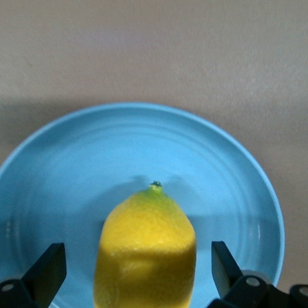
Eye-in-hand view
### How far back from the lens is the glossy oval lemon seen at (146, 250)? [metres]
0.133

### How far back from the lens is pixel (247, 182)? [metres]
0.165

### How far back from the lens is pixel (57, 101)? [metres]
0.171

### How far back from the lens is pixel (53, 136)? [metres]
0.161

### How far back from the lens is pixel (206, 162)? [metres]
0.169

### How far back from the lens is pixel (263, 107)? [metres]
0.173

